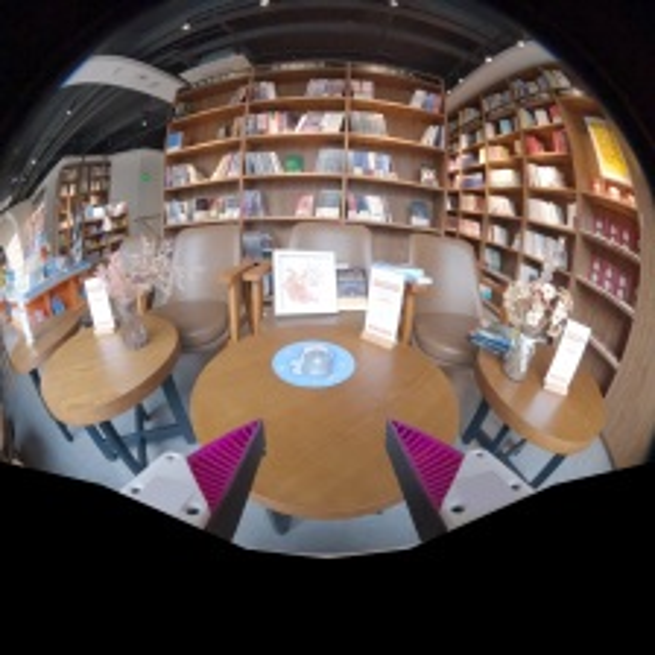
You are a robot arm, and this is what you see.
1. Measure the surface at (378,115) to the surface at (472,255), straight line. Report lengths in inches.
about 54.5 in
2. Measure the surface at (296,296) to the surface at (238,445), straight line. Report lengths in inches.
about 41.0 in
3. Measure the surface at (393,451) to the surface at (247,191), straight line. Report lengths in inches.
about 90.0 in
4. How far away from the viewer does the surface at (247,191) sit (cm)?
about 191.1 cm
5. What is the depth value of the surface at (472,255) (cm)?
about 127.7 cm
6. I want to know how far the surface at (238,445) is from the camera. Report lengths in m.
about 0.116 m
